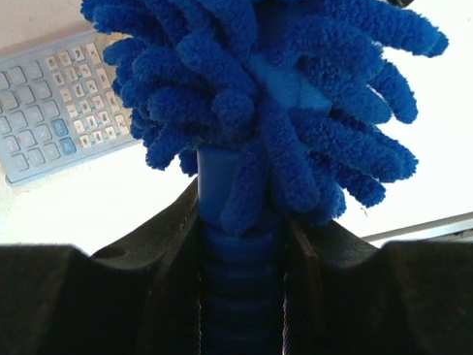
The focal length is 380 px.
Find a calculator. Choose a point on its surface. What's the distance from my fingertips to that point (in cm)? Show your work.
Where the fingertips would meet: pixel (241, 181), depth ≈ 14.9 cm
Calculator: pixel (43, 111), depth ≈ 24.3 cm
Ahead = object depth - fingertip depth = 24.3 - 14.9 = 9.4 cm
Right of the fingertips ≈ -12.9 cm
Down from the fingertips ≈ -3.4 cm
Total distance = √(ahead² + right² + down²) = √(9.4² + (-12.9)² + (-3.4)²) = 16.3 cm
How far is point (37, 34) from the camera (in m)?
0.25
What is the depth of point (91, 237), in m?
0.28
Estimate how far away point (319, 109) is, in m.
0.09
